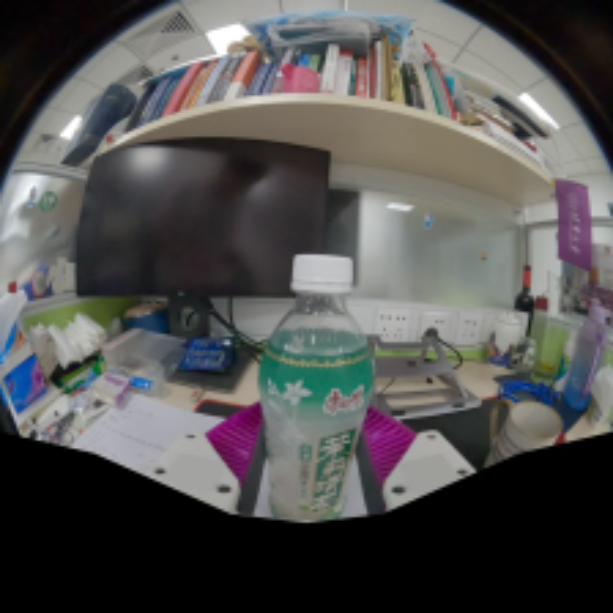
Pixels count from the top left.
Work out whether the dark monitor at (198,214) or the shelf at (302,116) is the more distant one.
the dark monitor

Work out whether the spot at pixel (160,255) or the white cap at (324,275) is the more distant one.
the spot at pixel (160,255)

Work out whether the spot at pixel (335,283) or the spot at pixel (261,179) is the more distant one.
the spot at pixel (261,179)

